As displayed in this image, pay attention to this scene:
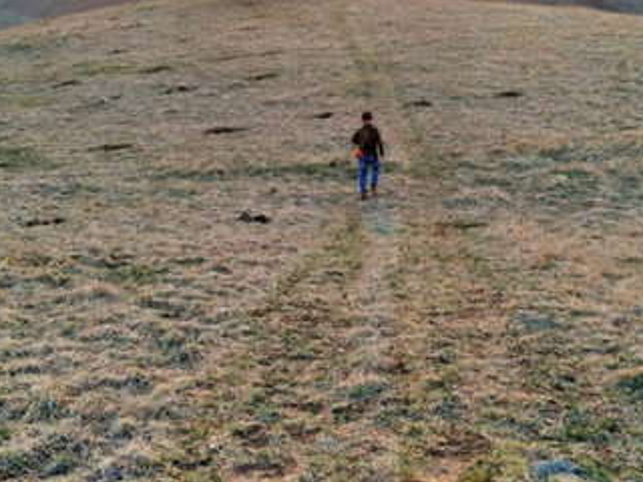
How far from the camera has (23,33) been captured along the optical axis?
5001 cm

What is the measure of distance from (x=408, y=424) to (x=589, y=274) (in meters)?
6.79

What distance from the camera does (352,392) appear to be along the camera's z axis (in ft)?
39.2

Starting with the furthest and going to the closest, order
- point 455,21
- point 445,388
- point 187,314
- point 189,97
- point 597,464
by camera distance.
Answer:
1. point 455,21
2. point 189,97
3. point 187,314
4. point 445,388
5. point 597,464

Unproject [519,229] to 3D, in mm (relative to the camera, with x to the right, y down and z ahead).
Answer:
(4958, -284, 18905)

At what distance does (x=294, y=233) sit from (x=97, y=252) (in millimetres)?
4738

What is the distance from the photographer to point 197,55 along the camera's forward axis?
128 feet

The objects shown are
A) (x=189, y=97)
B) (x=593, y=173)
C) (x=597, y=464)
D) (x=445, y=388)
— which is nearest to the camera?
(x=597, y=464)

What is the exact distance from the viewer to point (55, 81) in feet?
123

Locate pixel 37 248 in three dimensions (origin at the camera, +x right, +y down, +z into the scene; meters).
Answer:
(-6.90, 0.13, 19.19)

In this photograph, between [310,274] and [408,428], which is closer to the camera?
[408,428]

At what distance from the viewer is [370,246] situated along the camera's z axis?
723 inches

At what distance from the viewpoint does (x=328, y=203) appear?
851 inches

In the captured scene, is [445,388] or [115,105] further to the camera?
[115,105]

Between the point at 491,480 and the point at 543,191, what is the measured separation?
13.2 metres

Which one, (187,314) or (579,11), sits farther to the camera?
(579,11)

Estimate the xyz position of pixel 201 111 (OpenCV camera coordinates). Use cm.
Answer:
(-483, -529, 3106)

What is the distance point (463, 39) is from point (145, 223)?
23.4 metres

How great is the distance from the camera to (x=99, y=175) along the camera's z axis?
25243 mm

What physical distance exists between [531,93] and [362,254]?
15.5 m

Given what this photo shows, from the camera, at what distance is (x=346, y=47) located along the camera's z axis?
125ft

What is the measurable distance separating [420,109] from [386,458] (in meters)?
20.9

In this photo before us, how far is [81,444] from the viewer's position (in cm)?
1110
